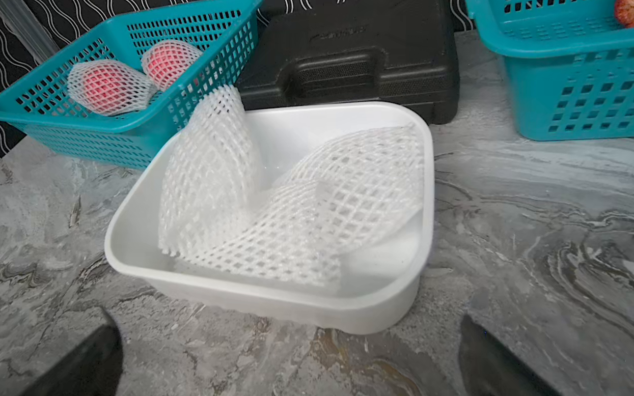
Now find how far the spot at pixel (24, 306) is from the spot at pixel (437, 61). Measure in cm. A rough figure will do.
The estimated distance from the spot at pixel (24, 306) to the spot at pixel (437, 61) is 44 cm.
How far is the spot at pixel (512, 289) from where the picture was taken, in cm? A rough figure will do.
The range from the camera to the spot at pixel (512, 289) is 24 cm.
Is the spot at pixel (57, 182) nearer the camera than the spot at pixel (597, 148), or is it the reverse?
Weighing the spot at pixel (57, 182) against the spot at pixel (597, 148) for camera distance, the nearer is the spot at pixel (597, 148).
Which of these is closer to the viewer: the spot at pixel (437, 61) or the spot at pixel (354, 310)?
Of the spot at pixel (437, 61) and the spot at pixel (354, 310), the one in front from the camera's view is the spot at pixel (354, 310).
depth check: the spot at pixel (172, 366) beyond the spot at pixel (24, 306)?
No.
Measure how far the spot at pixel (57, 182) and the spot at pixel (512, 289) are from each other. Measure in cm. A rough figure will do.
The spot at pixel (57, 182) and the spot at pixel (512, 289) are 54 cm apart.
